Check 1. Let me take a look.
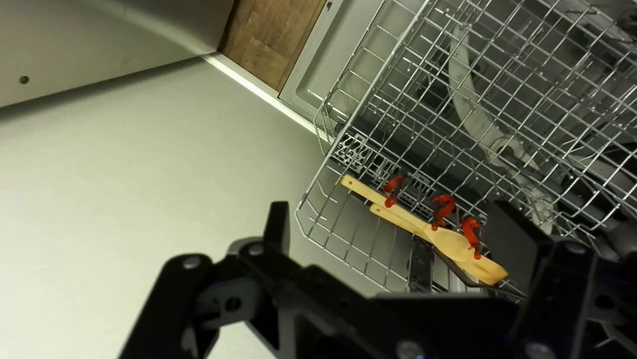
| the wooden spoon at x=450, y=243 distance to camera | 72.1 cm |
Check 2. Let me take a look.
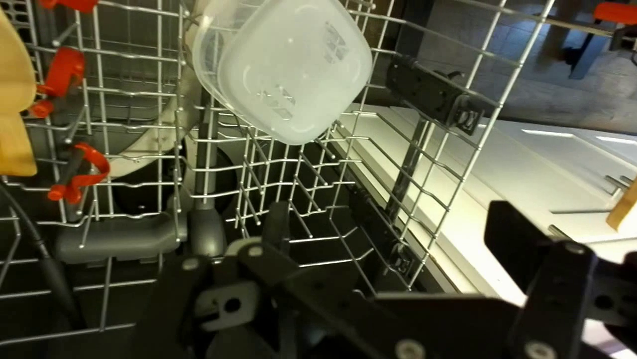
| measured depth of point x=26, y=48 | 34.3 cm |
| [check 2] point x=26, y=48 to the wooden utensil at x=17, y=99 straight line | 5.0 cm |
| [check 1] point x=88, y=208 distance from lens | 59.5 cm |
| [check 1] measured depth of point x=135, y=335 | 8.1 cm |
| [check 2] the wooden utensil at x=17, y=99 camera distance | 35.1 cm |
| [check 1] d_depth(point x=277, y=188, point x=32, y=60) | 29.6 cm |
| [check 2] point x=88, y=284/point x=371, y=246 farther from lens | point x=371, y=246 |
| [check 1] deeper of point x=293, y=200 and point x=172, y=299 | point x=293, y=200 |
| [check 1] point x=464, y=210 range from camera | 69.8 cm |
